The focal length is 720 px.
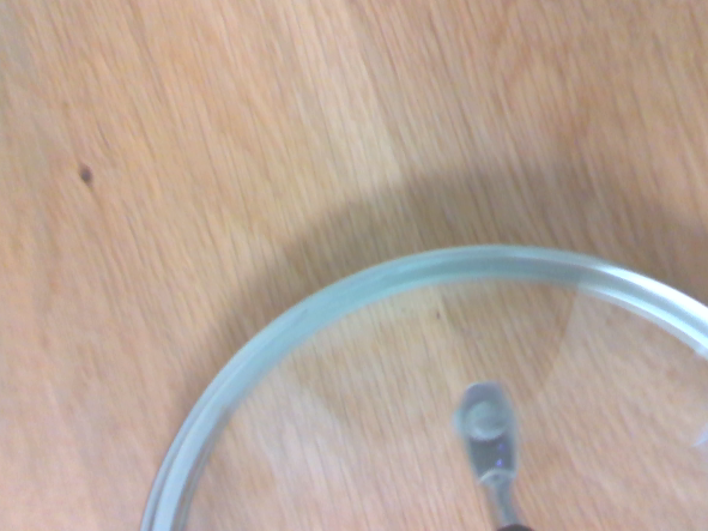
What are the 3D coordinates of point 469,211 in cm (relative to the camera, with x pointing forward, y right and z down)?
(16.8, 2.7, -1.3)

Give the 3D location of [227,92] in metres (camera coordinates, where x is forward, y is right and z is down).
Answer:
(0.173, -0.030, -0.041)

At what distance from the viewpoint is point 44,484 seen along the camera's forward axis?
0.567ft

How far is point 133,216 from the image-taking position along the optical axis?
0.173 m

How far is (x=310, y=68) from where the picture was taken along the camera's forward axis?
0.172 m

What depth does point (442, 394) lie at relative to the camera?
16.9 cm

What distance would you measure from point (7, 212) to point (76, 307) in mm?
28

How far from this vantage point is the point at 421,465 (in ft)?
0.554

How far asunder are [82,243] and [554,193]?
11.1 centimetres

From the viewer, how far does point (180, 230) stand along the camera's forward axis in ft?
0.566

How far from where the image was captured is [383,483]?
6.66 inches

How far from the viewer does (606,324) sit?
0.166 metres

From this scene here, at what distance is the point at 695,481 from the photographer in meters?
0.165

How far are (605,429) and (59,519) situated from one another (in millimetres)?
128

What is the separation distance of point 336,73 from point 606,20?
0.064 m

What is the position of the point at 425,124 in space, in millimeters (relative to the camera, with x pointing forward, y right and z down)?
(170, 17, -33)

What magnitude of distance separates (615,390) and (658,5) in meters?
0.089

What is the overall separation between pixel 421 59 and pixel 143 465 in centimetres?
11.5
